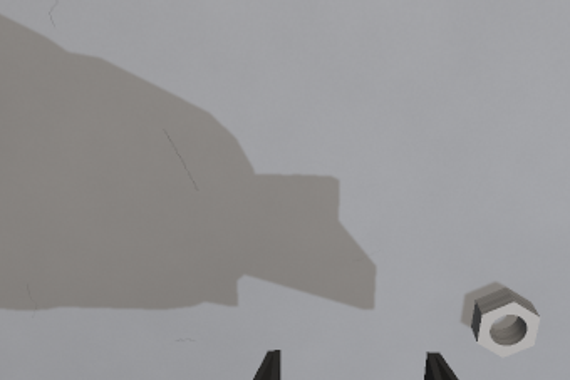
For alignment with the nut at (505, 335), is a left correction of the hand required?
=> no
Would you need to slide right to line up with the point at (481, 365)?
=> yes
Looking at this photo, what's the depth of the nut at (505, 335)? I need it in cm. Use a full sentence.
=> Looking through the camera, the nut at (505, 335) is about 17.5cm away.
